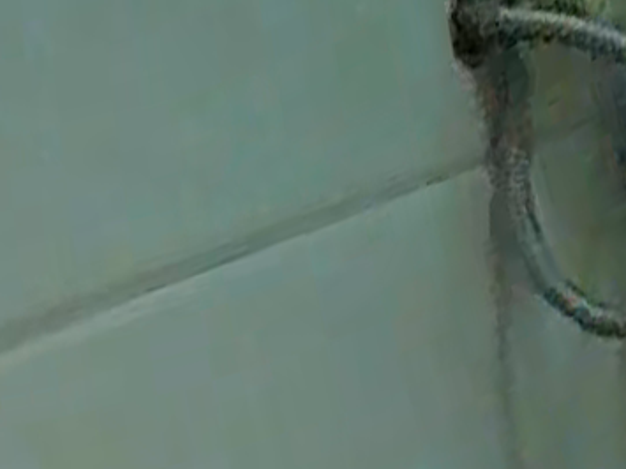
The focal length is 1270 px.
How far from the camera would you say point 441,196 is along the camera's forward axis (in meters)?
0.663

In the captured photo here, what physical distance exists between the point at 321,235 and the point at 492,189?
0.145 metres

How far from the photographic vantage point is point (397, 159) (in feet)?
2.018

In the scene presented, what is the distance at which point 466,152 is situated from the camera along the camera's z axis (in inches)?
26.27

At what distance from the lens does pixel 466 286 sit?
70.7 centimetres

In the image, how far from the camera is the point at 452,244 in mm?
684

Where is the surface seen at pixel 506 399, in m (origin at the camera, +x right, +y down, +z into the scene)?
(0.110, 0.096, 0.783)

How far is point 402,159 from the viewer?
2.035ft

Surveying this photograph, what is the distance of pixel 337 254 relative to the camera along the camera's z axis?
59.9 centimetres

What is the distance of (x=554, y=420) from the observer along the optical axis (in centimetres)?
82.5

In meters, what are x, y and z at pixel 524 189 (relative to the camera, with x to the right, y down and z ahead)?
(0.108, -0.024, 0.699)

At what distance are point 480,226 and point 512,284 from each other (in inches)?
2.19

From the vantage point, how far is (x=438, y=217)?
66.6 centimetres

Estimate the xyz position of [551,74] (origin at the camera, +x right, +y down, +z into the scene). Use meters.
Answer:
(0.115, -0.080, 0.664)
